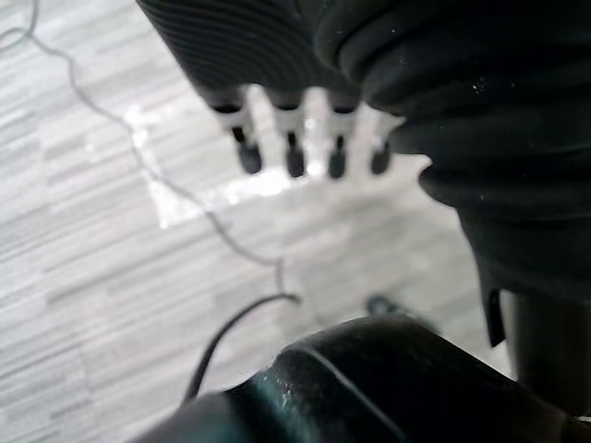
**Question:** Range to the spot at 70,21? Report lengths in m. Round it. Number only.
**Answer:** 0.83

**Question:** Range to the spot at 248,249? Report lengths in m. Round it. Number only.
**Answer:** 0.61

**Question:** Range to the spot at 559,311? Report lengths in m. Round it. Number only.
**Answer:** 0.06

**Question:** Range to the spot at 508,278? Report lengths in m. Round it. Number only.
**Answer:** 0.07

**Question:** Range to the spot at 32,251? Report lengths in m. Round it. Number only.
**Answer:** 0.66

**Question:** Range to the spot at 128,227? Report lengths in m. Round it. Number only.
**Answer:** 0.65

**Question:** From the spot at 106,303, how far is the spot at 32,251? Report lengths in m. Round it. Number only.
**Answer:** 0.25

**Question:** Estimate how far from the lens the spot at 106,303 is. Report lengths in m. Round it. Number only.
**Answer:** 0.61

